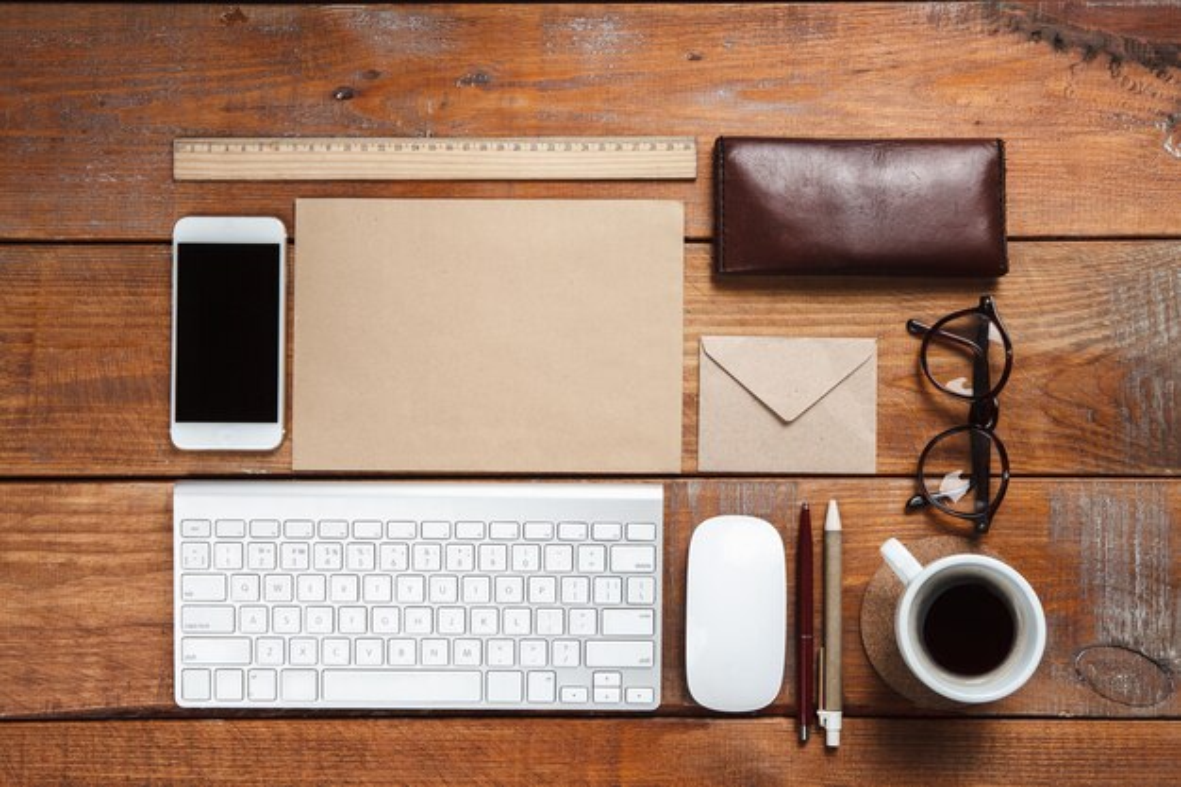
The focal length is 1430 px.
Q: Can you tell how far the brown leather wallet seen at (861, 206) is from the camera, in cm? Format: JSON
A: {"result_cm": 81.7}
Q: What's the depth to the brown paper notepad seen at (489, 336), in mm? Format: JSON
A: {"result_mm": 827}
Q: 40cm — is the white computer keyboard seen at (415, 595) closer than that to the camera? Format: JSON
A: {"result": false}
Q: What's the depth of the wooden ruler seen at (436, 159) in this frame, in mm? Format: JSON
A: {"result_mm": 835}
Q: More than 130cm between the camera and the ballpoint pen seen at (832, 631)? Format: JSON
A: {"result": false}
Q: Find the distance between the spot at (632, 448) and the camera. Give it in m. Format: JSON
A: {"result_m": 0.829}
